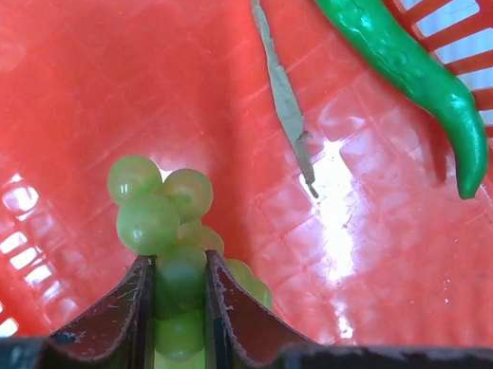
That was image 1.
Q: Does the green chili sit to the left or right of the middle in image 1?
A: Right.
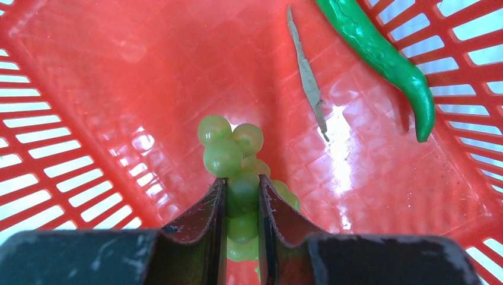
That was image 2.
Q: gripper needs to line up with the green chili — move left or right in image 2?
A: Right.
